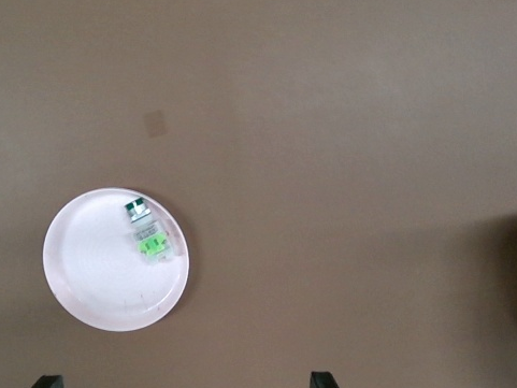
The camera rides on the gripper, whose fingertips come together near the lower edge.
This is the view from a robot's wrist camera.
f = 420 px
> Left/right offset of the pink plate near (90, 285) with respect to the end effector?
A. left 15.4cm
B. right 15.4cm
A
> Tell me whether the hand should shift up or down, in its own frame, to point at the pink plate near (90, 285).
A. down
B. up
A
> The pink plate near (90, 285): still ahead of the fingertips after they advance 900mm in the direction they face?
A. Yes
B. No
B
